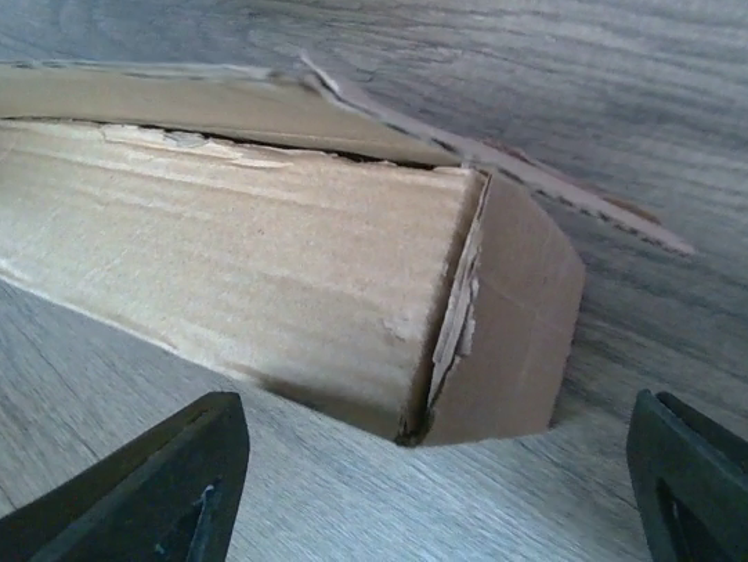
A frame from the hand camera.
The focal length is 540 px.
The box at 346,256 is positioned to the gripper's left.
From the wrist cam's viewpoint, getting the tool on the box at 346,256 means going up.
